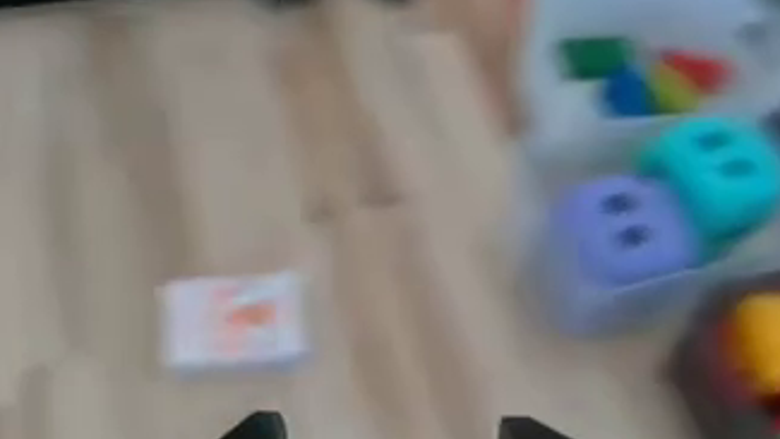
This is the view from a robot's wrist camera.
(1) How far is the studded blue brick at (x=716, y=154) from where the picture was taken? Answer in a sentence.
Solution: From the viewpoint of this photo, the studded blue brick at (x=716, y=154) is 54.9 cm away.
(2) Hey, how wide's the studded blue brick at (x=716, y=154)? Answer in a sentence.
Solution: From the image, the width of the studded blue brick at (x=716, y=154) is estimated at 9.2 cm.
